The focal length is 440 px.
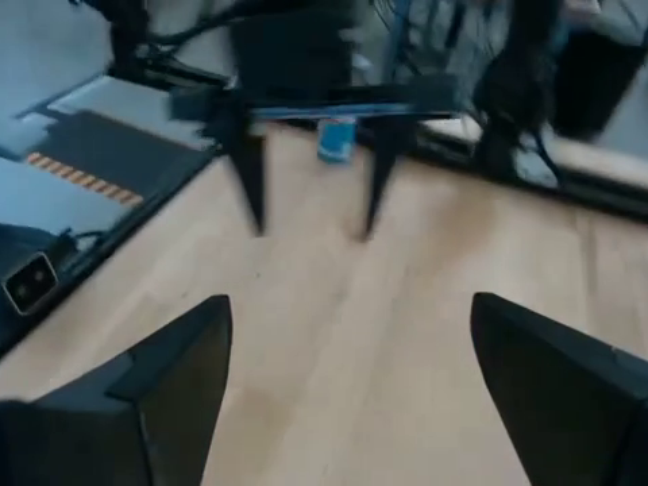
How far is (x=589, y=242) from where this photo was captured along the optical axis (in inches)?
21.26

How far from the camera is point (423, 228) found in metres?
0.525

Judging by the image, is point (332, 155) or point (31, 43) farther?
point (31, 43)

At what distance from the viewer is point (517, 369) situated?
88 millimetres

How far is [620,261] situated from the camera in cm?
52.0

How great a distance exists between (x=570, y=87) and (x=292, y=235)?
2.581m

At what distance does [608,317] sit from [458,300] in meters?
0.154

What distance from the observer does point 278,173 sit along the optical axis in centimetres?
57.7

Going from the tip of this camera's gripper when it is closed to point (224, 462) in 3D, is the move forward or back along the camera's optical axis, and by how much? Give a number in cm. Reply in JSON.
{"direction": "forward", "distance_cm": 19.6}

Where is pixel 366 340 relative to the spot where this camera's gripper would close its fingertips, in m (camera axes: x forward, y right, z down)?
(0.287, 0.031, 0.069)

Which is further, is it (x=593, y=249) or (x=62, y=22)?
(x=62, y=22)

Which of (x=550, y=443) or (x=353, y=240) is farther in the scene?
(x=353, y=240)

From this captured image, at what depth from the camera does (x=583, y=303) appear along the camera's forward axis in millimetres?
463

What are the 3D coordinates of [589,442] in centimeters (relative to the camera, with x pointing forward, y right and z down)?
(7.0, 4.1, 3.1)

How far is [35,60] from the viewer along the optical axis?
252.8 centimetres

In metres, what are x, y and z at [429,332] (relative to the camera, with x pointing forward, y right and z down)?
(0.413, 0.098, 0.084)

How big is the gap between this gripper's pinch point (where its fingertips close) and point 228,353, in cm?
3.0

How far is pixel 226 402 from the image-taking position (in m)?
0.338

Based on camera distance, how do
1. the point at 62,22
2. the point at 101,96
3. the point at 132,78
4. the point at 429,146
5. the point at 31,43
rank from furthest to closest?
the point at 62,22, the point at 31,43, the point at 101,96, the point at 132,78, the point at 429,146

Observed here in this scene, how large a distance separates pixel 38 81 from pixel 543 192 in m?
2.666

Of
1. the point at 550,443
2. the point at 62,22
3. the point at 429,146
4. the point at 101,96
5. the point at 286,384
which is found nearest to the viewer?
the point at 550,443

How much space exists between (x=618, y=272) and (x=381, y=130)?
1.341 feet

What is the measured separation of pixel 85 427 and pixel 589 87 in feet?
9.600

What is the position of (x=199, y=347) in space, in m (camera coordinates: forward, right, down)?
(0.079, -0.023, 0.019)

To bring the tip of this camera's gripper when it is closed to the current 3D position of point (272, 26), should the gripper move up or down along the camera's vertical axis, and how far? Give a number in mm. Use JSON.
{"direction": "up", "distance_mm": 120}

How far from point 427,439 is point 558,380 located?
11.47 inches

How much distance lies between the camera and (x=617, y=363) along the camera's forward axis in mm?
71
